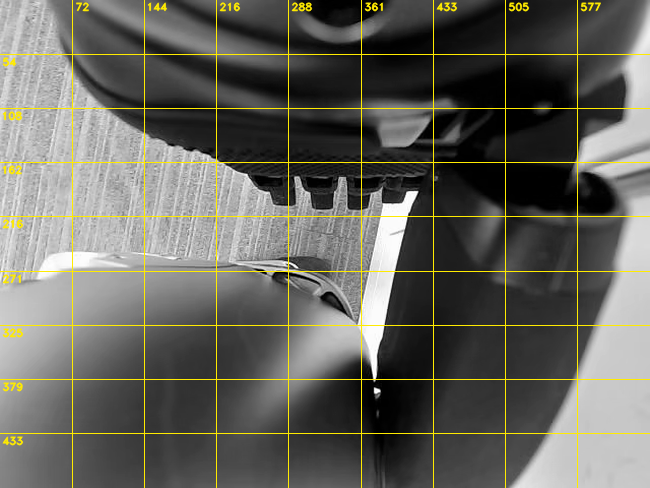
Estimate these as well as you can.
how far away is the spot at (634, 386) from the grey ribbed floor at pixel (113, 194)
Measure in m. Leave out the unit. 0.747
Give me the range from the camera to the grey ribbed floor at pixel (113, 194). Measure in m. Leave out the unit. 0.585
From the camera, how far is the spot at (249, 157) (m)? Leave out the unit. 0.070
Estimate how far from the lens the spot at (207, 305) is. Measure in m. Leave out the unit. 0.070
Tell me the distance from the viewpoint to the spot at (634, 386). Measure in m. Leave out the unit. 0.121
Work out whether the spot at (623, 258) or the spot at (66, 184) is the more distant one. spot at (66, 184)
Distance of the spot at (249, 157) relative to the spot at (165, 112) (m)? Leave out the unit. 0.020
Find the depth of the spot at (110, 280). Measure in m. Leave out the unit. 0.071
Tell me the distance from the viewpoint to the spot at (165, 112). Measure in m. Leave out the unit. 0.053
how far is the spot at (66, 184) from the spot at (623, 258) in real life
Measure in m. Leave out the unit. 0.802
